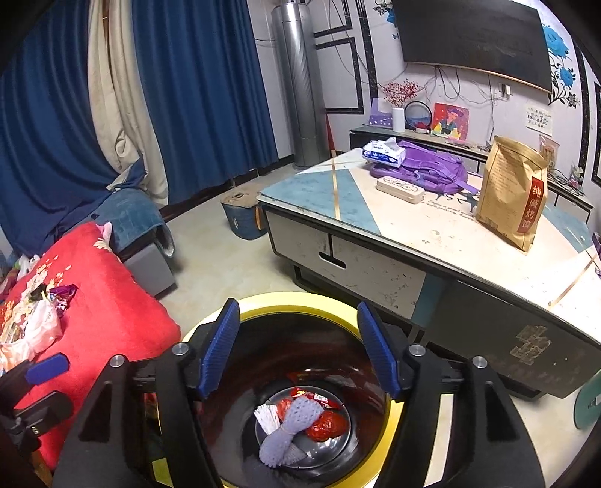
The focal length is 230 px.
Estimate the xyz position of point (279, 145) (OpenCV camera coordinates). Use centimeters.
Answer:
(-20.3, -105.3, 224.3)

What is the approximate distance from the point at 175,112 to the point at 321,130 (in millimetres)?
1374

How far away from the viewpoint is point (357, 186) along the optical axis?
743mm

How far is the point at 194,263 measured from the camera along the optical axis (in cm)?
125.0

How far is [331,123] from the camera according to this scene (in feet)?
7.100

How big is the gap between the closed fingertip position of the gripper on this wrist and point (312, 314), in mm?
163

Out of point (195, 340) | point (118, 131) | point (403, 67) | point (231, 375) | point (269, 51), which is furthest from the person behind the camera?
point (269, 51)

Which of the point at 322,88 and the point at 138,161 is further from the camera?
the point at 322,88

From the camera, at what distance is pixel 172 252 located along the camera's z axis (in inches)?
41.10

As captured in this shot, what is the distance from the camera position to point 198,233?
152.5 centimetres

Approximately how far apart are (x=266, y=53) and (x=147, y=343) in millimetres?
2509

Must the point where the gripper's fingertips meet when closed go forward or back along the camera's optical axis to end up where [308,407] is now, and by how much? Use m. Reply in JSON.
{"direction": "forward", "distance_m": 0.181}

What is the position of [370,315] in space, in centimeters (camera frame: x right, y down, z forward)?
(3.3, 3.1, 9.9)

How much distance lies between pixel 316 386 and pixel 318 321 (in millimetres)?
226

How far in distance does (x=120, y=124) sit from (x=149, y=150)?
1.113 feet

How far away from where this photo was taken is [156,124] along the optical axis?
137.3cm

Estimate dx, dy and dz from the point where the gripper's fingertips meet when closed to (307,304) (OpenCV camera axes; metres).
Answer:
(0.009, 0.036, 0.154)

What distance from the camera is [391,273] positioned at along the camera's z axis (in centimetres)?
54.7

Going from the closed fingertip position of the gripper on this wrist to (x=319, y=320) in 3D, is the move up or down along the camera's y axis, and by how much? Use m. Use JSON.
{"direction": "down", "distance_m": 0.057}

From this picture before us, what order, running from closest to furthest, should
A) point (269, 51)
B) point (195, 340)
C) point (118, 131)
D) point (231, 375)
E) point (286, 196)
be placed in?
point (195, 340)
point (231, 375)
point (286, 196)
point (118, 131)
point (269, 51)

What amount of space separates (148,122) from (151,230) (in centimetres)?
106.9

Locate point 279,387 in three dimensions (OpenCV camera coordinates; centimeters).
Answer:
(-3.9, 28.7, 40.5)

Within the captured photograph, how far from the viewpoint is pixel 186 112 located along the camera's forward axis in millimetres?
1467

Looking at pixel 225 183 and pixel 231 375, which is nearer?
pixel 231 375

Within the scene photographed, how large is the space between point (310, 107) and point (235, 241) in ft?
4.764

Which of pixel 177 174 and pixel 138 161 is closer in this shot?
pixel 138 161

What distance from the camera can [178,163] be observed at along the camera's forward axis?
161.5 cm
